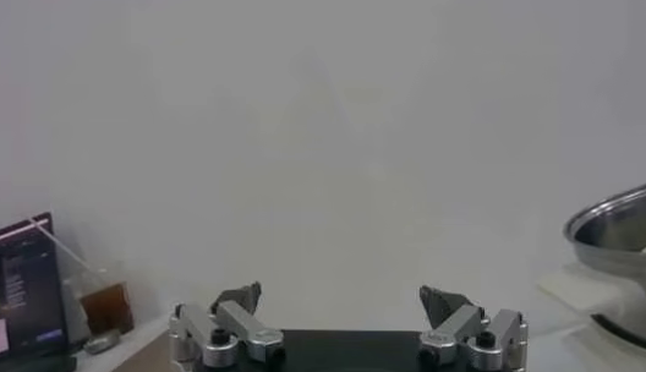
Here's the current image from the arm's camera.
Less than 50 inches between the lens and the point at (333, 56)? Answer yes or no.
Yes

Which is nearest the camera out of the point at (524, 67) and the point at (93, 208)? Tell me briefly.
Pretty sure it's the point at (524, 67).

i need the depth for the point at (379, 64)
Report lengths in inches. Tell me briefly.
Estimated at 25.5 inches.

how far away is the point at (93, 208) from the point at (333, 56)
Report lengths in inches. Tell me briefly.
~19.7 inches

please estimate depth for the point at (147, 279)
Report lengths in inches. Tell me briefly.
27.9 inches or so.

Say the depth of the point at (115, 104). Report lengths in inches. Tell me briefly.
Looks like 28.0 inches.

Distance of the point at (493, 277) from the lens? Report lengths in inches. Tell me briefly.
Close to 24.5 inches.

